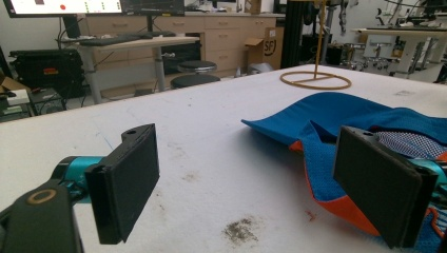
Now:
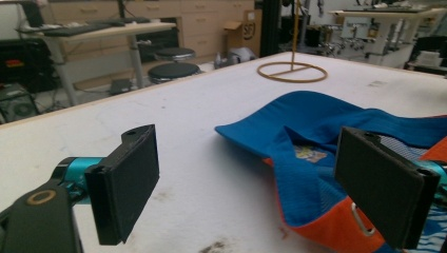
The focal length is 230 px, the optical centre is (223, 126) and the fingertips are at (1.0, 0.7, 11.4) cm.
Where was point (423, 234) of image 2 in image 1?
out of view
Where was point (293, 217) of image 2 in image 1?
[322, 194]
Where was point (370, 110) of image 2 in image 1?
[399, 109]
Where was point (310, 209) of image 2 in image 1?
[338, 189]
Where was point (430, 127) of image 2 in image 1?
out of view
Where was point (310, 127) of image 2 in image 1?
[336, 125]
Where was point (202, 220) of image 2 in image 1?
[230, 200]
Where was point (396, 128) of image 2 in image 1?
[428, 127]
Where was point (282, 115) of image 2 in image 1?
[306, 114]
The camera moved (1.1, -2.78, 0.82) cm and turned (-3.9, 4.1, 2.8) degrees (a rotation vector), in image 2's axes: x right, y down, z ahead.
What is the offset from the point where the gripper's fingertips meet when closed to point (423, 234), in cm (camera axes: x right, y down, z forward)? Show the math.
Match in image 1: out of view, so can't triangulate
Depth by eye ≈ 15.9 cm
Right of the camera ≈ 14.0 cm
Down from the camera ≈ 7.5 cm
Offset = (right, down, depth) − fingertips = (14.0, 7.5, 15.9) − (1.0, 0.7, 11.4) = (13.0, 6.8, 4.5) cm
Would the fingertips close on that exact spot? no
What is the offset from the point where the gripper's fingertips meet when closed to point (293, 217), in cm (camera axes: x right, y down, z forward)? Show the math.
Match in image 1: (322, 194)
Lens distortion: small
With the camera's turn undone = (322, 194) rotated by (3.9, -4.1, -2.8) degrees = (304, 171)
Shift in y = 171 − 217 = -46 px
Pixels from centre = 171 − 126 = 45 px
Depth = (focal length × move down − pixels from centre × move ahead) ÷ shift = (230 × (-2.78) − 45 × 0.82) ÷ (-46) = (-639.4 − 36.9) ÷ (-46) = -676.3 ÷ (-46) = 14.7 cm
Right of the camera = (x − centre x) × depth ÷ focal length = (293 − 223) × 14.7 ÷ 230 = 4.5 cm
Down from the camera = (y − centre y) × depth ÷ focal length = (217 − 126) × 14.7 ÷ 230 = 5.8 cm
Offset = (right, down, depth) − fingertips = (4.5, 5.8, 14.7) − (1.0, 0.7, 11.4) = (3.5, 5.1, 3.3) cm
Would the fingertips close on that exact spot? no
